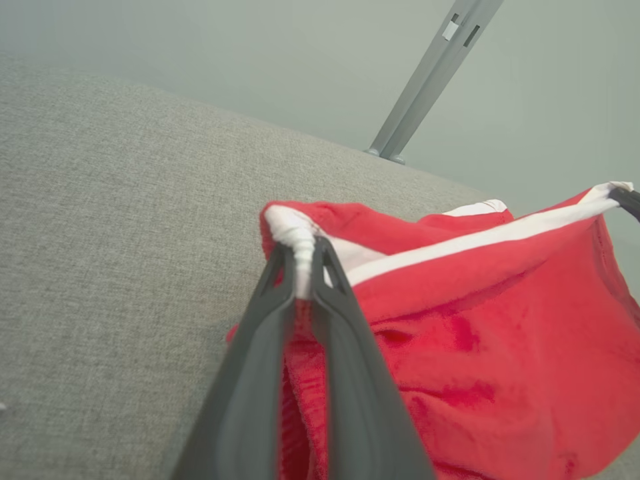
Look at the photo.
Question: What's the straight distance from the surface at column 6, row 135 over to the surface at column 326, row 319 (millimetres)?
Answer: 222 mm

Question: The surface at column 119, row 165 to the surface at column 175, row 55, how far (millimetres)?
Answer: 412 mm

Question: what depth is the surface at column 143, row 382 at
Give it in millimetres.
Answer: 118 mm

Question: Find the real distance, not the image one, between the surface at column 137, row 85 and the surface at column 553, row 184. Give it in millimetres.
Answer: 904 mm

